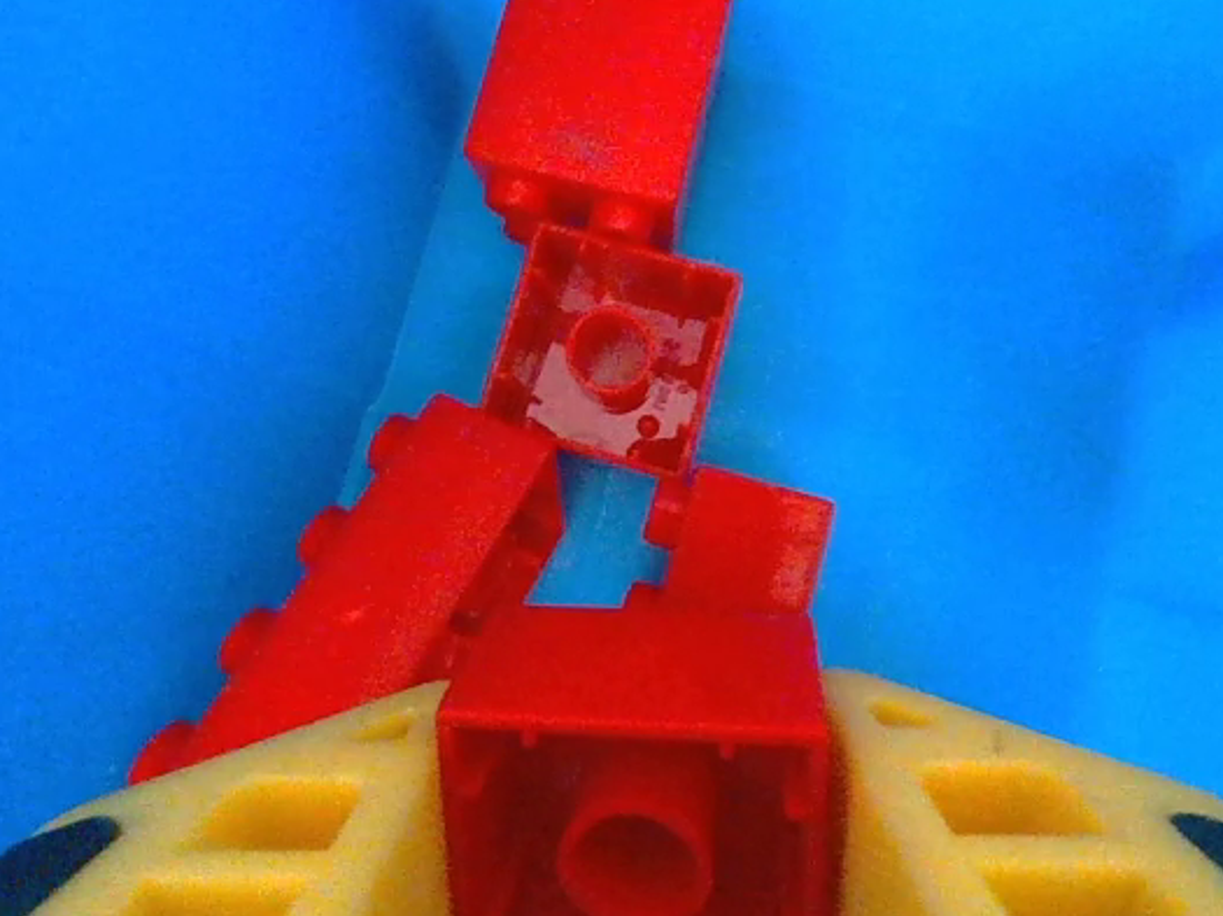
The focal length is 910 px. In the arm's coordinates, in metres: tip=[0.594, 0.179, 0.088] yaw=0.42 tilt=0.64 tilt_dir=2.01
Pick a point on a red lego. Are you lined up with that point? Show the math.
Red lego: at (597, 82)
Where the gripper would land, going straight down: (644, 720)
Error right in the picture ≈ -0.005 m
Error up in the picture ≈ 0.083 m
Picture right, in the arm's axes = (cos(yaw), sin(yaw)) = (cos(0.42), sin(0.42)) = (0.913, 0.408)
Picture up, in the arm's axes = (-sin(yaw), cos(yaw)) = (-0.408, 0.913)
Move = error right · picture right + error up · picture up = -0.005 · (0.913, 0.408) + 0.083 · (-0.408, 0.913) = (-0.038, 0.074) m
New position = tip + move = (0.594, 0.179) + (-0.038, 0.074) = (0.556, 0.253) m
Length of the move = √((-0.038)² + 0.074²) = 0.083 m
Lined up (within 0.02 m)? 0.083 ≥ 0.02, so no
